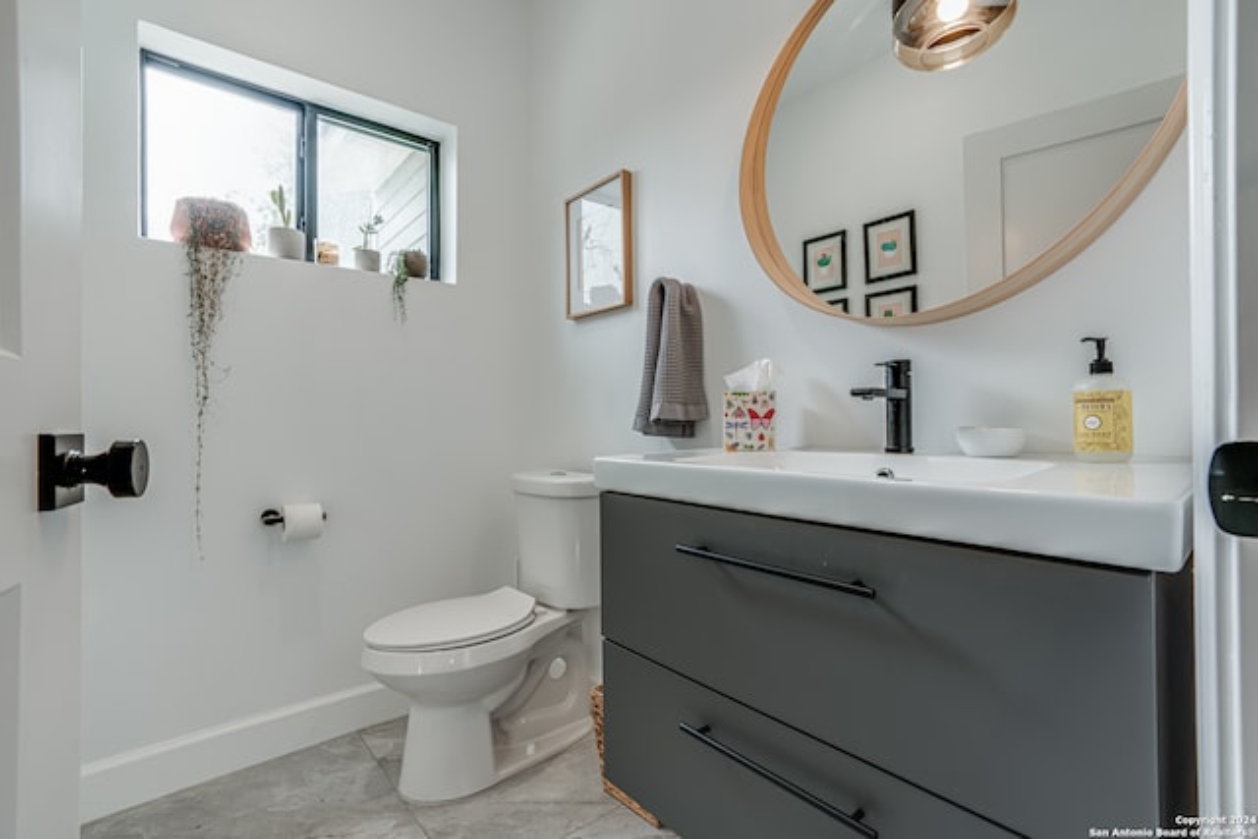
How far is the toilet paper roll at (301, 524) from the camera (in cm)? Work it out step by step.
Opposite edges: (283, 521), (326, 521)
Real size ≈ 12.7 cm
Size in pixels = 326 − 283 = 43 px
Focal length ≈ 590 px
Distance = focal length × real size / size in pixels = 590 × 12.7 / 43 = 174.3 cm
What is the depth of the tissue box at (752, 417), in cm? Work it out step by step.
Opposite edges: (749, 391), (749, 451)
Real size ≈ 13.7 cm
Size in pixels = 451 − 391 = 60 px
Distance = focal length × real size / size in pixels = 590 × 13.7 / 60 = 134.7 cm
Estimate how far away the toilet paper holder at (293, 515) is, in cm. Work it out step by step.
Opposite edges: (260, 517), (327, 516)
Real size ≈ 19.6 cm
Size in pixels = √((327 − 260)² + (517 − 516)²) = 67 px
Distance = focal length × real size / size in pixels = 590 × 19.6 / 67 = 172.6 cm
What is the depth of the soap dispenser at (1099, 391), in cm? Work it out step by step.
Opposite edges: (1102, 336), (1102, 460)
Real size ≈ 19.5 cm
Size in pixels = 460 − 336 = 124 px
Distance = focal length × real size / size in pixels = 590 × 19.5 / 124 = 92.8 cm
